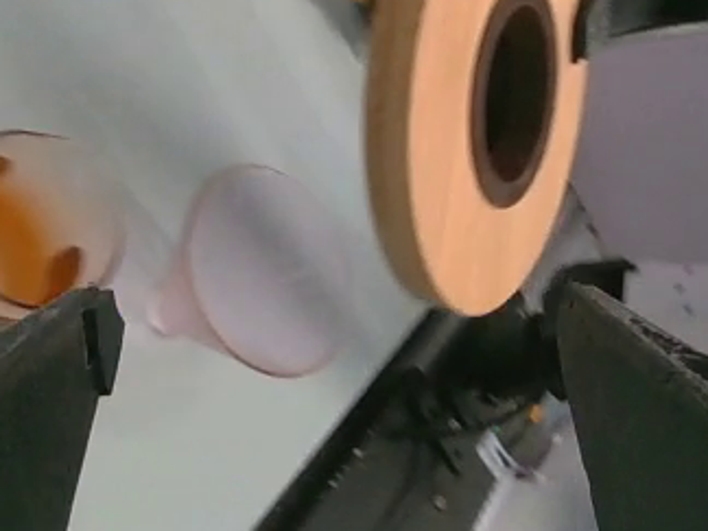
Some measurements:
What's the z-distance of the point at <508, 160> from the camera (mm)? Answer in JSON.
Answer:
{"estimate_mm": 241}
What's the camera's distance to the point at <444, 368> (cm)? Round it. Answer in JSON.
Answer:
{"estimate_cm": 68}
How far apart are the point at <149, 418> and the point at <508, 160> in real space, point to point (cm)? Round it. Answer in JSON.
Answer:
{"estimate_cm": 31}
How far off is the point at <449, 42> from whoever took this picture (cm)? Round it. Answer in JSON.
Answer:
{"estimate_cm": 19}
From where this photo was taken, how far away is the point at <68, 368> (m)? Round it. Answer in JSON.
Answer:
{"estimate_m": 0.13}
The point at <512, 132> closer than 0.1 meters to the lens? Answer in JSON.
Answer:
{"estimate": false}
